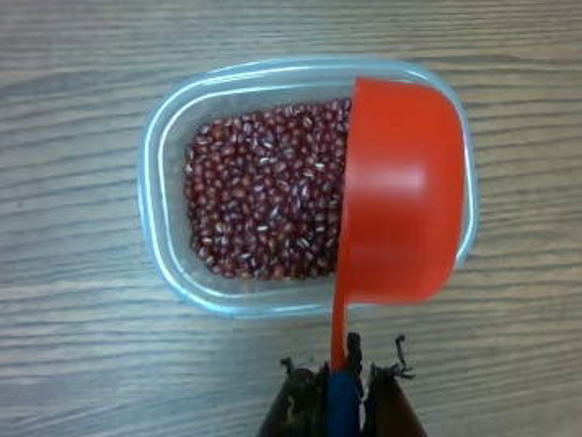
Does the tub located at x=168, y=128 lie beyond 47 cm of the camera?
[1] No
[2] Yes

[1] No

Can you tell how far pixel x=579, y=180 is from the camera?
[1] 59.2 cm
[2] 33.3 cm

[2] 33.3 cm

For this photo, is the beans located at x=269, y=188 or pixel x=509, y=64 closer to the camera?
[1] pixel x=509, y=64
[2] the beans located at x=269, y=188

[2] the beans located at x=269, y=188

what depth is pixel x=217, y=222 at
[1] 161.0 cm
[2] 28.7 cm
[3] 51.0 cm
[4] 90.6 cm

[2] 28.7 cm

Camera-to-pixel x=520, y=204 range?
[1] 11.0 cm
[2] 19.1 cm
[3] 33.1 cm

[3] 33.1 cm

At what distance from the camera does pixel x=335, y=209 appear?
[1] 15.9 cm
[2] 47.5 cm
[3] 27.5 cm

[3] 27.5 cm

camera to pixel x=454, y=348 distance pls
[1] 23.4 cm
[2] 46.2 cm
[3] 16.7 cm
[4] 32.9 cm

[4] 32.9 cm

